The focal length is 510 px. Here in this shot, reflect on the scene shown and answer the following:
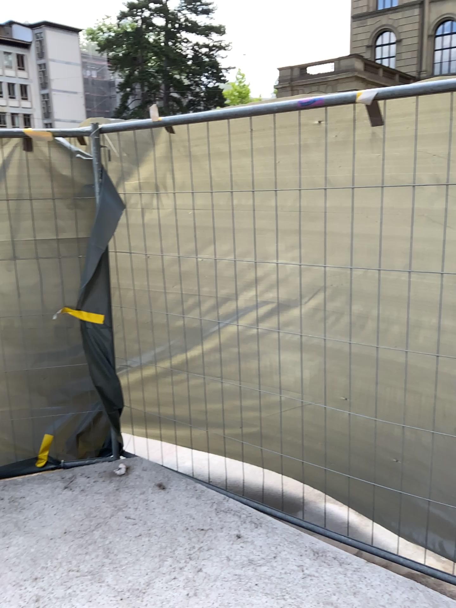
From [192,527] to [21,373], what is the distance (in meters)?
1.31

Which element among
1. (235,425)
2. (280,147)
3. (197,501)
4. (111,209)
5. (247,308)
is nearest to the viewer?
(280,147)

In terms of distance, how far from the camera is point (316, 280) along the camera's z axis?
7.87 ft

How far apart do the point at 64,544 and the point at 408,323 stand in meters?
1.73

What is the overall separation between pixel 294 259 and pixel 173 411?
4.22 feet

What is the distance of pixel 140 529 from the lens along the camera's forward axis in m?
2.15

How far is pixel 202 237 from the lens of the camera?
106 inches

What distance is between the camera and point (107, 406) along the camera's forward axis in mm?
2836

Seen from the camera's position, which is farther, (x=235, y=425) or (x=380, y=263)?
(x=235, y=425)

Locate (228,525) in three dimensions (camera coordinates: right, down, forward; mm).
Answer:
(-4, 940, 2135)

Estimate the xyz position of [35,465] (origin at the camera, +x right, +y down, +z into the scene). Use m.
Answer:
(-1.06, 0.90, 2.78)

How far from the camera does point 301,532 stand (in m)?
2.07

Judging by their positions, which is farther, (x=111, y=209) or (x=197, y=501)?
(x=111, y=209)

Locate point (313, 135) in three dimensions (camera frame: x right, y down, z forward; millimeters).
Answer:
(336, -663, 2012)

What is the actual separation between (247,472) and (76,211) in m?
1.72

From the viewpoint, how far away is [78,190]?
2514 mm

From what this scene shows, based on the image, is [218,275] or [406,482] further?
[218,275]

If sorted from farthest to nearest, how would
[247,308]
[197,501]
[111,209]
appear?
[247,308], [111,209], [197,501]

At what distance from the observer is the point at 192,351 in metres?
2.95

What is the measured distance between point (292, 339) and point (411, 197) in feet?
3.21

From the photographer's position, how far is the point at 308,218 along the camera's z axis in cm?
227

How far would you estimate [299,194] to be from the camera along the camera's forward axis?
7.32ft

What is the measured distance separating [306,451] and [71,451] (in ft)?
4.40
